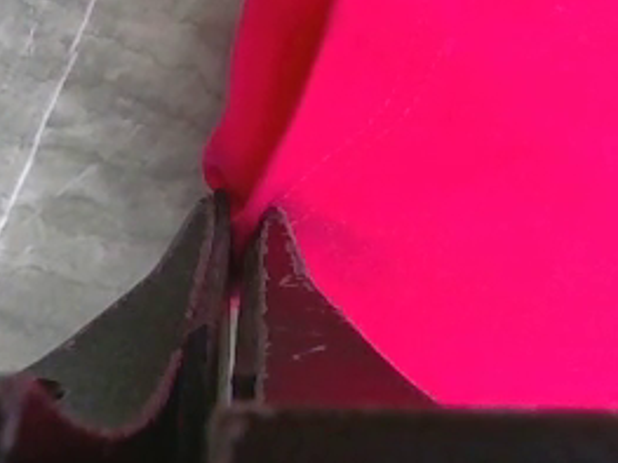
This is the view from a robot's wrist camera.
depth of the spot at <386, 400>
In mm, please. Just the number.
82
Depth of the spot at <123, 170> from the viewer in mm? Just the number.
188
Estimate, in the real 3D scene, the distance from the spot at <207, 165> to the spot at <123, 170>. In mm, please. Just the number.
19
please estimate depth for the spot at <588, 193>
In mm, please. Just the number.
211
Could you tell me how far apart the spot at <588, 193> and the spot at <471, 278> really are in mm? Just the number.
33
Which is at less depth: the spot at <567, 15> or the spot at <106, 323>?
spot at <106, 323>
